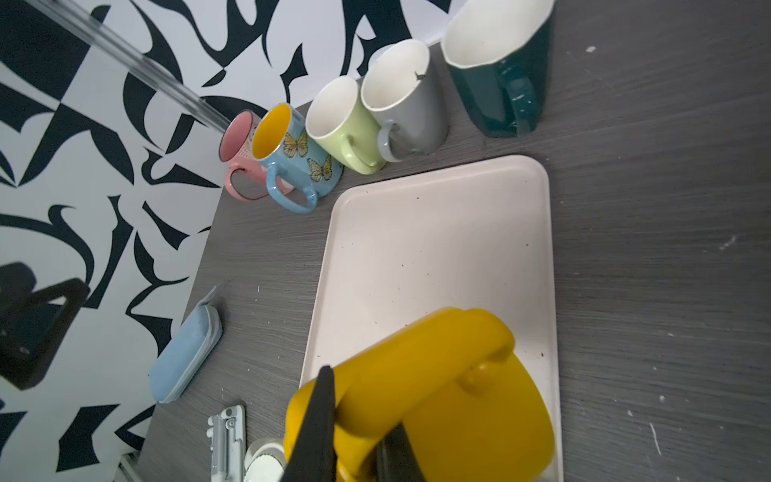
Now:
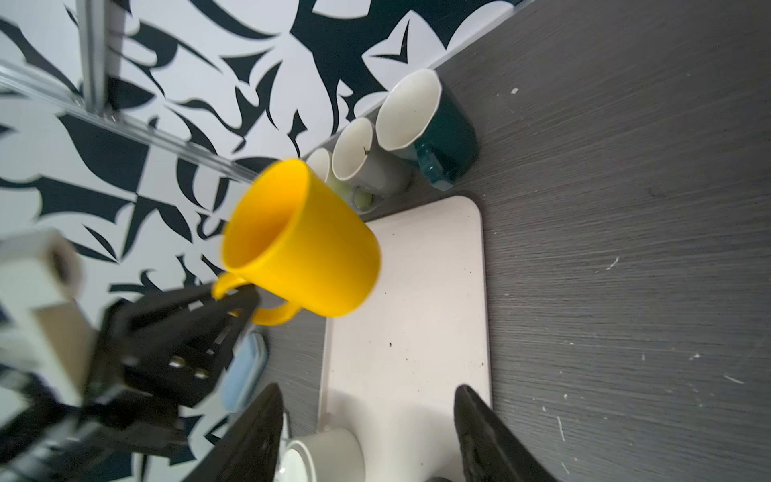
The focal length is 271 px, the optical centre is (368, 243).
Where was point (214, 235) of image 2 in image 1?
[164, 181]
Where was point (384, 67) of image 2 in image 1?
[420, 11]
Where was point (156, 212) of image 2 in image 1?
[86, 134]
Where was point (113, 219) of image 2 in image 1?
[19, 127]
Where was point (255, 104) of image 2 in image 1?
[251, 21]
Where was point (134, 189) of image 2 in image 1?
[57, 95]
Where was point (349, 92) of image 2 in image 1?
[371, 34]
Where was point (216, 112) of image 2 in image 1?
[195, 21]
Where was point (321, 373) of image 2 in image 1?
[300, 358]
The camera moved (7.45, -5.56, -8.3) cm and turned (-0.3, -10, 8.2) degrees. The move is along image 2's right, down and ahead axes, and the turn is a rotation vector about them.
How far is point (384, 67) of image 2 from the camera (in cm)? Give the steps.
Match in image 1: (420, 11)
Lens distortion: small, but non-square pixels can throw off triangulation
Depth by eye ≈ 48.1 cm
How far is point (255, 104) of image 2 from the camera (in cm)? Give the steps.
Match in image 1: (251, 21)
Lens distortion: small, but non-square pixels can throw off triangulation
Depth by eye ≈ 59.3 cm
